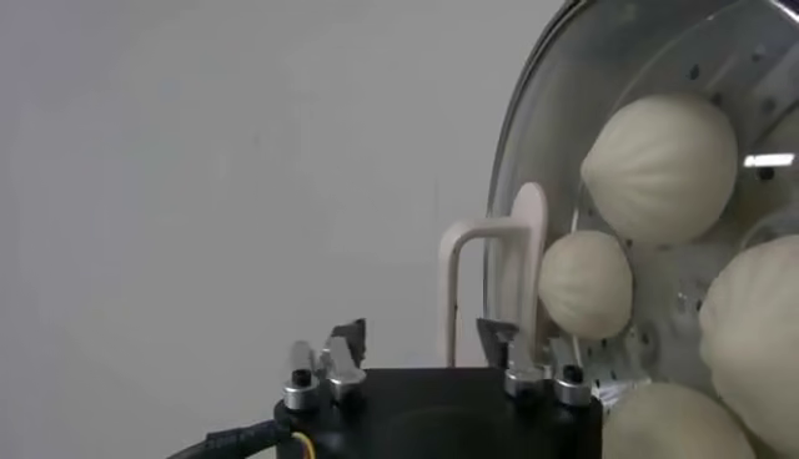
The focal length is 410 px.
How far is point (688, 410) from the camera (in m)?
0.188
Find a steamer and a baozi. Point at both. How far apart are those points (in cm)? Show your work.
Steamer: at (549, 126), depth ≈ 27.8 cm
Baozi: at (586, 286), depth ≈ 26.3 cm
Difference across the image ≈ 10.8 cm
Depth difference = 27.8 - 26.3 = 1.5 cm
Distance = sqrt(difference across the image^2 + depth difference^2) = sqrt(10.8^2 + 1.5^2) = 10.9 cm
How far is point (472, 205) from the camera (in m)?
0.516
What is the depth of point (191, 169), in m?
0.501
